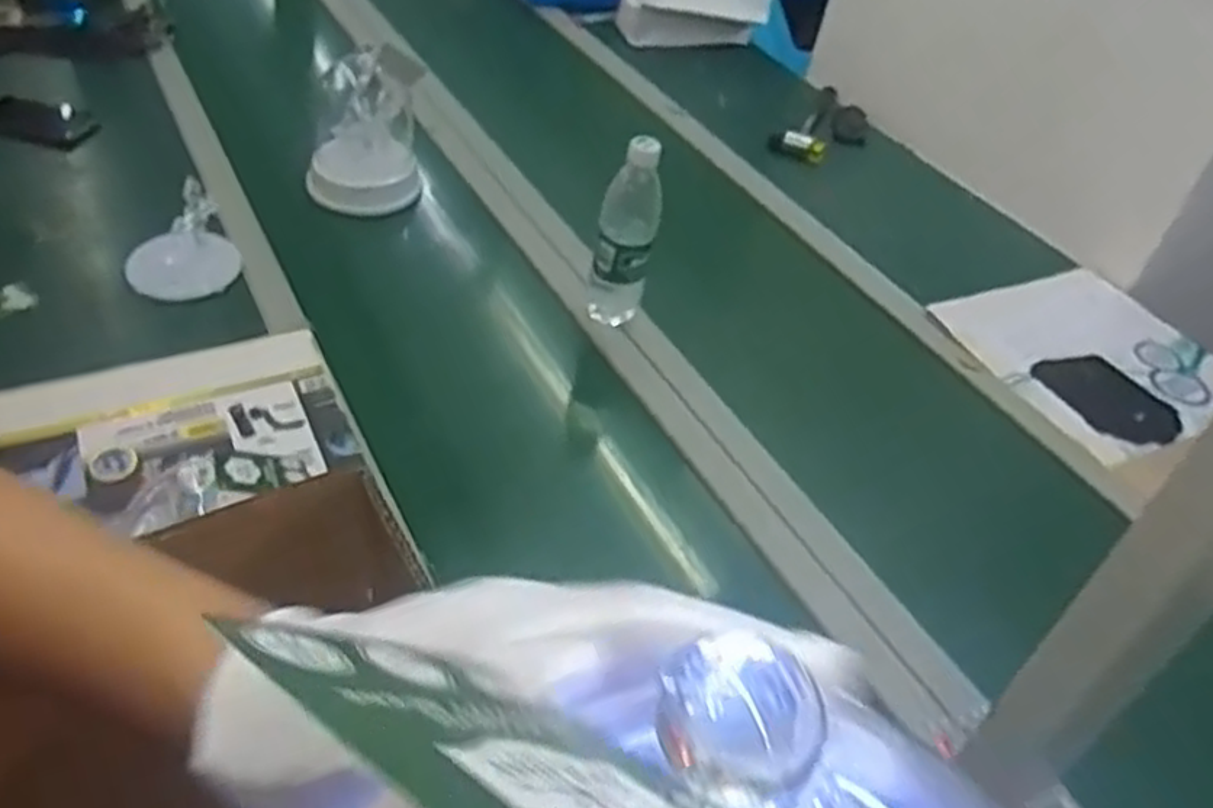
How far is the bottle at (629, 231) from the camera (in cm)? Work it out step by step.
Opposite edges: (650, 135), (603, 324)
True size ≈ 21.7 cm
Apparent size = √((650 − 603)² + (324 − 135)²) = 195 px
Focal length ≈ 980 px
Depth = focal length × true size ÷ apparent size = 980 × 21.7 ÷ 195 = 109.1 cm
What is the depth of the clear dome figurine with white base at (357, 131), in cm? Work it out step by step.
Opposite edges: (366, 47), (366, 217)
True size ≈ 22.5 cm
Apparent size = 217 − 47 = 170 px
Depth = focal length × true size ÷ apparent size = 980 × 22.5 ÷ 170 = 129.7 cm
